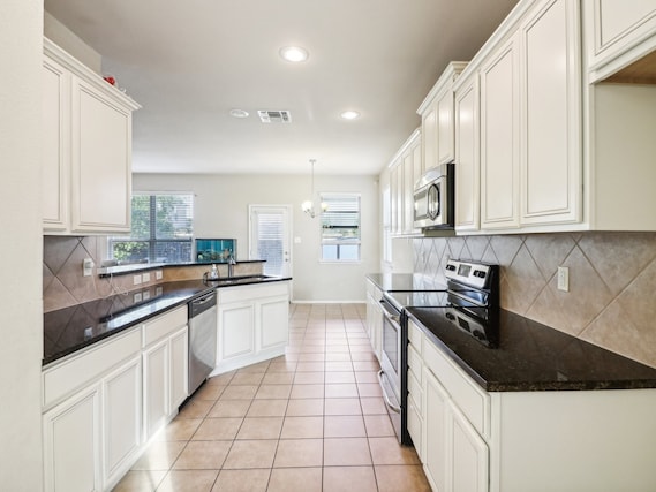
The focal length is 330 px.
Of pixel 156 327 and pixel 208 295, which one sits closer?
pixel 156 327

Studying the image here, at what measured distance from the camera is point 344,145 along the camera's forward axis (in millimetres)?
4748

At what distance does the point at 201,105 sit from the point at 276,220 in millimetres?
3693

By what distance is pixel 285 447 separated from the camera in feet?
6.90

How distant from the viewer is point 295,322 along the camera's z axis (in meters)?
5.37

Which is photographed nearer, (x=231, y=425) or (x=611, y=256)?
(x=611, y=256)

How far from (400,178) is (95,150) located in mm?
2779

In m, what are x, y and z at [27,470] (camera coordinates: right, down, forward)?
(-0.93, 0.70, 1.05)

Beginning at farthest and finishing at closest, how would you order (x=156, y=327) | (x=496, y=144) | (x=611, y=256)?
(x=156, y=327) > (x=496, y=144) > (x=611, y=256)

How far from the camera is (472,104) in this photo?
1.79 m

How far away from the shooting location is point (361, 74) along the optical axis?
2.66 m

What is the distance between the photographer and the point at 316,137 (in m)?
4.36

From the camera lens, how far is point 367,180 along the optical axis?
6906 mm

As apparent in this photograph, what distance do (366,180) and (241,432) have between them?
5.54 metres

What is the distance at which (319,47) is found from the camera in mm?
2290

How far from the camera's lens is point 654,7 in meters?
0.77

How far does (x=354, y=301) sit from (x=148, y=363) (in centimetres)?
521

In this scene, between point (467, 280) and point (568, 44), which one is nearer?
point (568, 44)

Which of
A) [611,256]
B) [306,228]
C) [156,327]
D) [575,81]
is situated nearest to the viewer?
[575,81]

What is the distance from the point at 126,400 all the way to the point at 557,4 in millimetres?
2644

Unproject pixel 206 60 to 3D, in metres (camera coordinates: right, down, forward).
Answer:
(-0.91, -1.40, 2.50)

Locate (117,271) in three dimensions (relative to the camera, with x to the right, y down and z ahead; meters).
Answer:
(-1.67, 0.20, 2.66)

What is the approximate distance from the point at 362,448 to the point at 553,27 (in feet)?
7.73
